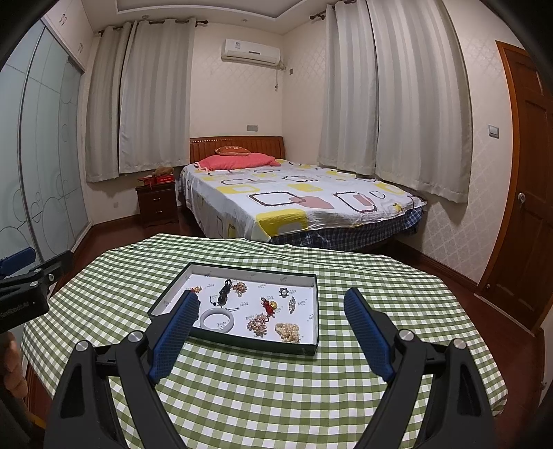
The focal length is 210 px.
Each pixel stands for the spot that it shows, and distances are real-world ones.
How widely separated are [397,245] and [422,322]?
5.017 feet

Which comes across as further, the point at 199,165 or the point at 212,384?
the point at 199,165

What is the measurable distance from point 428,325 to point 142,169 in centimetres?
274.3

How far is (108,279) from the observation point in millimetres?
492

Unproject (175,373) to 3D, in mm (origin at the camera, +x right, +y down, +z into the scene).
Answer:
(-157, 228, 276)

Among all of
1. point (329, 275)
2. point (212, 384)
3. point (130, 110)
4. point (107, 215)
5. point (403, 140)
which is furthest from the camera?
point (107, 215)

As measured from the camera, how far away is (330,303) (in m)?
0.450

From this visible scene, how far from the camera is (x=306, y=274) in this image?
50.3cm

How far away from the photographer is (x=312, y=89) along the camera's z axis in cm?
217.5

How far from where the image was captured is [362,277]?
0.537 metres

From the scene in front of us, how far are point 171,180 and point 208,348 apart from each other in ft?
7.221

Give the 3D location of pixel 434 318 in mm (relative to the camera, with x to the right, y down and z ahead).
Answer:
(392, 195, 362)

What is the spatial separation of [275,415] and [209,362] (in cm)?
14.6

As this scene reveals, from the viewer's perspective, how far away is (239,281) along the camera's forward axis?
0.524m

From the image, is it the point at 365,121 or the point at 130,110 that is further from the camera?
the point at 130,110

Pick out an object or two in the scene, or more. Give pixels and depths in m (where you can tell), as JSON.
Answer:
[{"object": "black cord pendant", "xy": [224, 294]}, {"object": "small brooch", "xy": [283, 292], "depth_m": 0.486}, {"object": "wooden door", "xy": [525, 193]}, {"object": "green checked tablecloth", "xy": [362, 276], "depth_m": 0.537}, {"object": "shallow dark-rimmed tray", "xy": [253, 273], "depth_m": 0.518}, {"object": "pale jade bangle", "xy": [218, 320]}]

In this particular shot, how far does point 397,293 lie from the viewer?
464 millimetres

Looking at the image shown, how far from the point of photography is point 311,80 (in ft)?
7.013
